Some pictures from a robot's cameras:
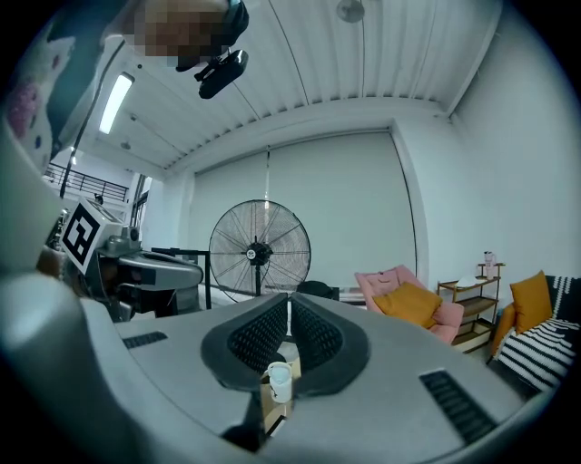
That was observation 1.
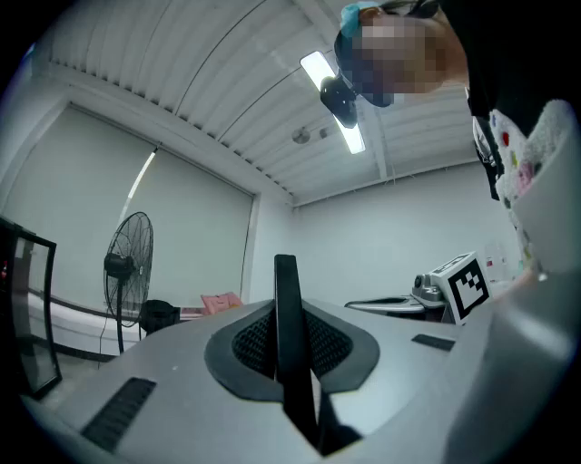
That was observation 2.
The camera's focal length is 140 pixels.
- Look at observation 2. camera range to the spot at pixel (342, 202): 8.5 ft
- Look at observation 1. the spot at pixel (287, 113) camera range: 5.2 ft
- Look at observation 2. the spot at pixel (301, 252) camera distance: 9.1 ft
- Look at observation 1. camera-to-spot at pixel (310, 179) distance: 5.4 ft
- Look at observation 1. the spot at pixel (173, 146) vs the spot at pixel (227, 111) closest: the spot at pixel (227, 111)
